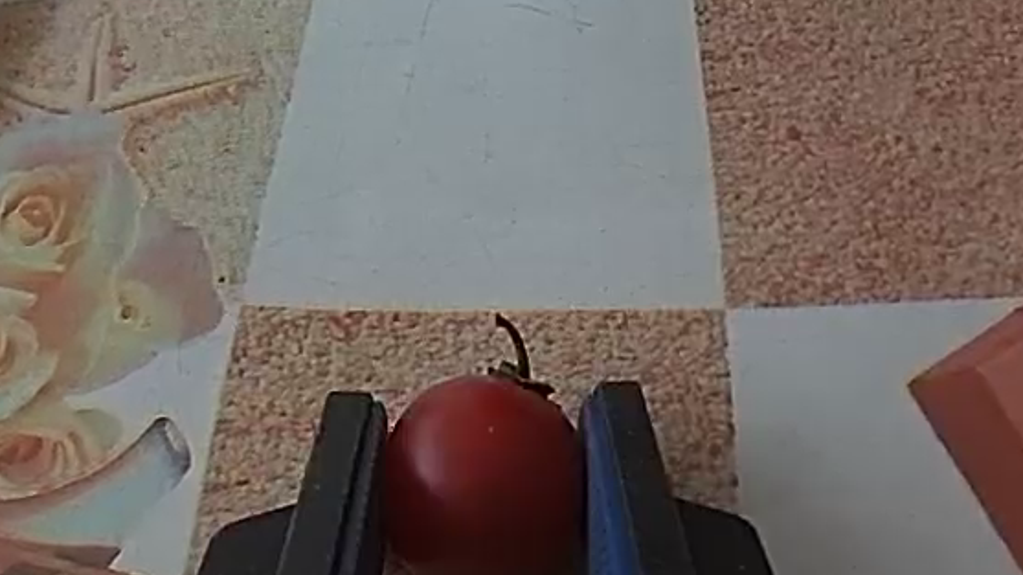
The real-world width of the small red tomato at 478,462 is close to 0.02 m.
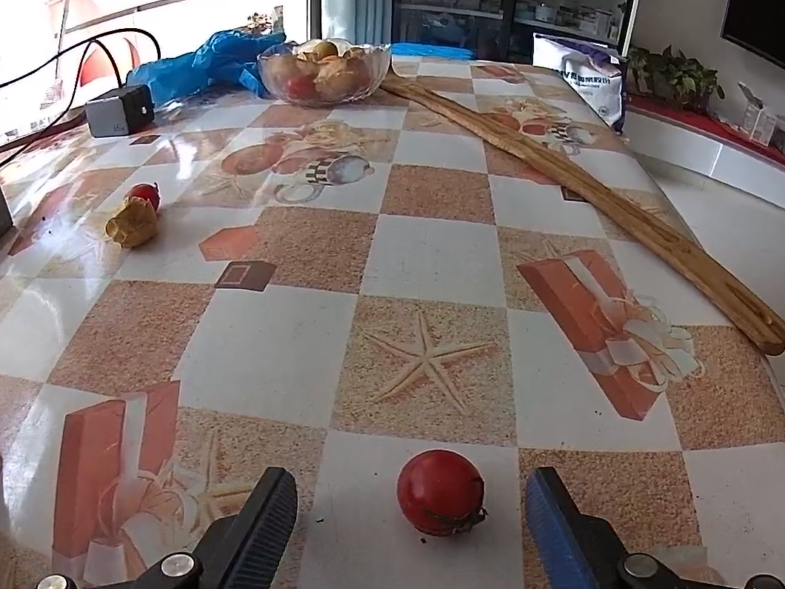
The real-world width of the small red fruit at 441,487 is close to 0.02 m.
